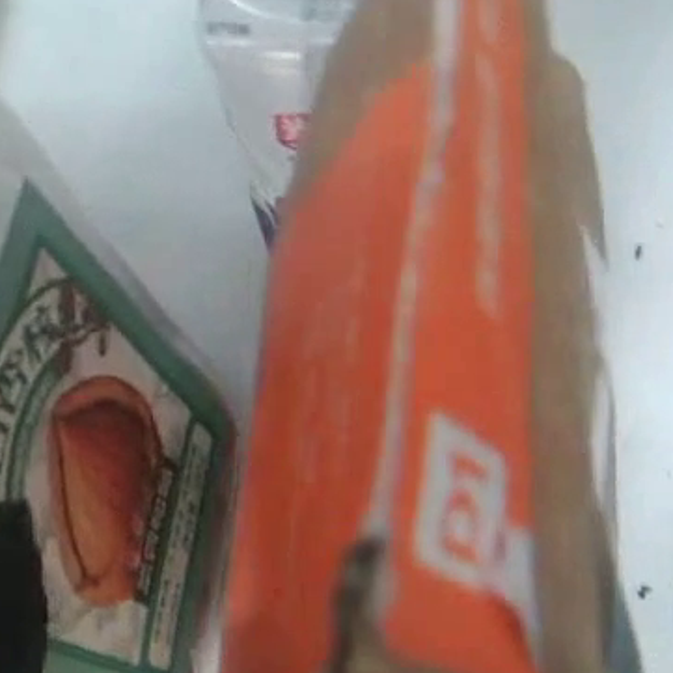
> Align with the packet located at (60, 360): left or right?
left
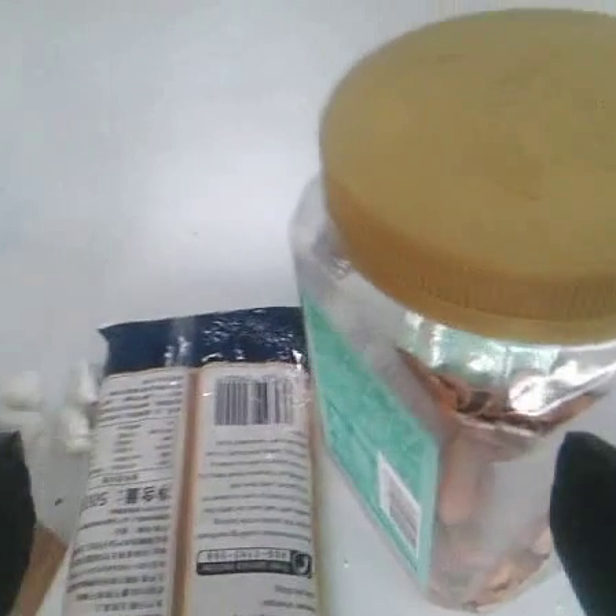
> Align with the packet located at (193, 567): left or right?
left
